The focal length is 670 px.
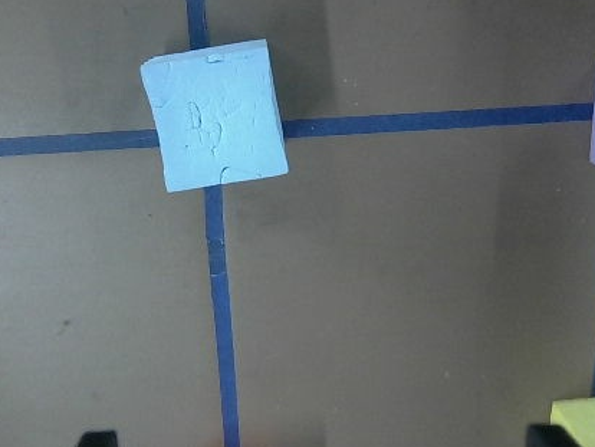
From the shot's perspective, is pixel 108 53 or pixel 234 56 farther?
pixel 108 53

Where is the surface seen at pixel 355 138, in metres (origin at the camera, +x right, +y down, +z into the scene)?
(0.031, -0.045, 0.355)

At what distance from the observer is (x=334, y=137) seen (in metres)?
0.353

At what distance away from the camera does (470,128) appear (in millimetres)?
357

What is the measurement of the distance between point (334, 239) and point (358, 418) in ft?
0.401

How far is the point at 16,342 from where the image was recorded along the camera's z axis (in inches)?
15.04

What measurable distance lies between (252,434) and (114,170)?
0.611 feet

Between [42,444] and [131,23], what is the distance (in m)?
0.261

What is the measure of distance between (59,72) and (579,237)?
29.7 centimetres

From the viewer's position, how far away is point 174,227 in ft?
1.196

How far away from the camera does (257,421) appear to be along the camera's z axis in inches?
16.34

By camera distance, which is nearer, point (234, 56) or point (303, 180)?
point (234, 56)

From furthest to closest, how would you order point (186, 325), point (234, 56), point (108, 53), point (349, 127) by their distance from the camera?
1. point (186, 325)
2. point (349, 127)
3. point (108, 53)
4. point (234, 56)

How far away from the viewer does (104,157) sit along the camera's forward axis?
347 millimetres

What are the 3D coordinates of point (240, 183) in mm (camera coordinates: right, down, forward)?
(-31, -22, 358)

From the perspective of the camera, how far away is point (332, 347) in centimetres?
40.0

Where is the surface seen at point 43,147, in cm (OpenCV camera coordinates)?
(-13.2, -4.0, 34.3)

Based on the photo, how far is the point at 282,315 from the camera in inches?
15.33

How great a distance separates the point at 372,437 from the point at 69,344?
195 mm

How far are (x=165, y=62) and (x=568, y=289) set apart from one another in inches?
10.39

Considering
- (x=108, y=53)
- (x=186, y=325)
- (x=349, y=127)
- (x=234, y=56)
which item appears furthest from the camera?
(x=186, y=325)

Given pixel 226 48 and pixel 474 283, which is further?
pixel 474 283

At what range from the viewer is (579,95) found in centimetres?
35.5
